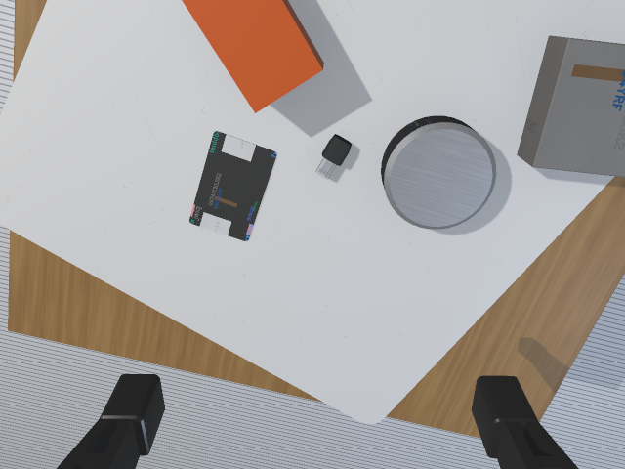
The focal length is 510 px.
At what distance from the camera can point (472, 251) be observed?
45.1cm

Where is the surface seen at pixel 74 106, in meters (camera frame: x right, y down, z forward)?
(-0.190, -0.102, 0.412)

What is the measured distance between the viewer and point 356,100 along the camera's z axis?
1.320ft

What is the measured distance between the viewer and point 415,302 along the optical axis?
0.473 metres

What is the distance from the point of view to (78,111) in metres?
0.413

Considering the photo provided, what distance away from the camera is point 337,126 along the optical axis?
411mm

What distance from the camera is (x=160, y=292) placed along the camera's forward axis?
1.568 ft

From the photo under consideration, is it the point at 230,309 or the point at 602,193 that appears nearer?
the point at 602,193

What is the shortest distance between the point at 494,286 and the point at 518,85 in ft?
0.577

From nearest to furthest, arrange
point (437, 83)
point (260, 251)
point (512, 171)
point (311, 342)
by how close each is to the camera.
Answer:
point (437, 83), point (512, 171), point (260, 251), point (311, 342)

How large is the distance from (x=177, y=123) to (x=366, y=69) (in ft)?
0.513

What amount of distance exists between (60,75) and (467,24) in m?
0.314

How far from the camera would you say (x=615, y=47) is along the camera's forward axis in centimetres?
34.7

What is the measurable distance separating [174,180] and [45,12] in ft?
0.506

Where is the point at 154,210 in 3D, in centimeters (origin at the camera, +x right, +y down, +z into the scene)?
(-13.7, -2.1, 44.5)

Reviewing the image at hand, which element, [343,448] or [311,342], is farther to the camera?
[343,448]

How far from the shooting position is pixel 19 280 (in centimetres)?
47.9
